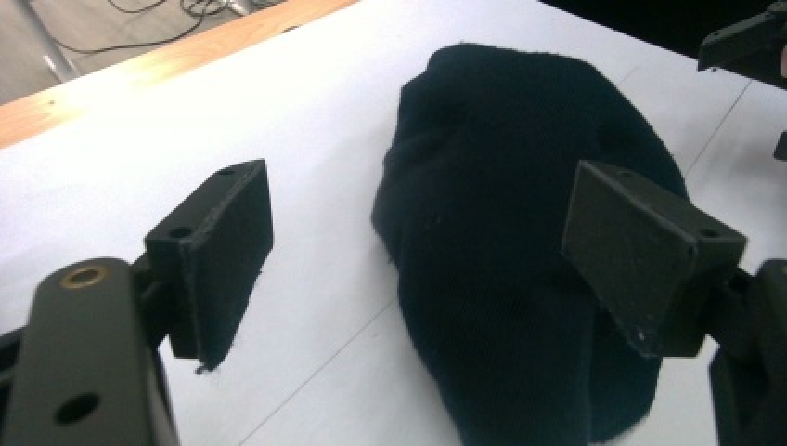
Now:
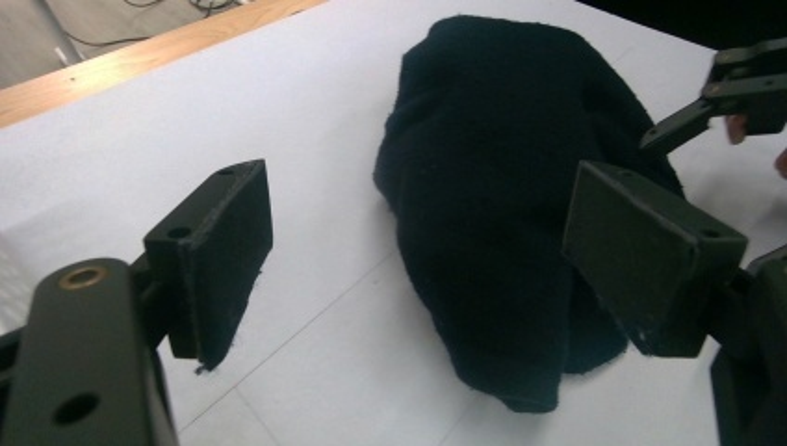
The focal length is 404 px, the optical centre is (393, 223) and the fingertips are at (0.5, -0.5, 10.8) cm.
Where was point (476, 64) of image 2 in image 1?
[482, 103]
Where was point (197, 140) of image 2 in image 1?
[184, 171]
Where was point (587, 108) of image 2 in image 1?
[604, 149]
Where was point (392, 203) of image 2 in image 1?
[392, 252]
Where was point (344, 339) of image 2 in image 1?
[341, 403]
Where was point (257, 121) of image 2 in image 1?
[247, 150]
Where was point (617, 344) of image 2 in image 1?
[638, 409]
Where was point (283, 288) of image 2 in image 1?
[275, 344]
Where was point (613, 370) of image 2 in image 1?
[636, 437]
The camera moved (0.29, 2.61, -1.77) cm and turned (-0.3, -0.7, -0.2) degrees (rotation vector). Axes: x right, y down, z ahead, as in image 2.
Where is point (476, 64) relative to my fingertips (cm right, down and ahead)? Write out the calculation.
Match in image 1: (482, 103)
Lens distortion: small
Without the rotation = (482, 103) rotated by (0.3, 0.7, 0.2) degrees = (488, 101)
Disparity in y = 101 − 64 = 37 px
Pixels from centre = 101 − 223 = -122 px
Depth = (focal length × move down − pixels from centre × move ahead) / disparity = (404 × 2.61 − (-122) × (-1.77)) / 37 = (1054.44 − 215.94) / 37 = 838.5 / 37 = 22.7 cm
Right of the camera = (x − centre x) × depth / focal length = (476 − 393) × 22.7 / 404 = 4.7 cm
Down from the camera = (y − centre y) × depth / focal length = (64 − 223) × 22.7 / 404 = -8.9 cm
From the fingertips = (right, down, depth) − fingertips = (4.7, -8.9, 22.7) − (0.5, -0.5, 10.8) = (4.2, -8.4, 11.9) cm
Between the fingers? no
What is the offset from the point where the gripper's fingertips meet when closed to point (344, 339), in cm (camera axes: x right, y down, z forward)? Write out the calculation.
Match in image 1: (341, 403)
Lens distortion: small
Without the rotation = (341, 403) rotated by (0.3, 0.7, 0.2) degrees = (346, 400)
Disparity in y = 400 − 339 = 61 px
Pixels from centre = 400 − 223 = 177 px
Depth = (focal length × move down − pixels from centre × move ahead) / disparity = (404 × 2.61 − 177 × (-1.77)) / 61 = (1054.44 − (-313.29)) / 61 = 1367.73 / 61 = 22.4 cm
Right of the camera = (x − centre x) × depth / focal length = (344 − 393) × 22.4 / 404 = -2.7 cm
Down from the camera = (y − centre y) × depth / focal length = (339 − 223) × 22.4 / 404 = 6.4 cm
From the fingertips = (right, down, depth) − fingertips = (-2.7, 6.4, 22.4) − (0.5, -0.5, 10.8) = (-3.2, 6.9, 11.6) cm
Between the fingers? no
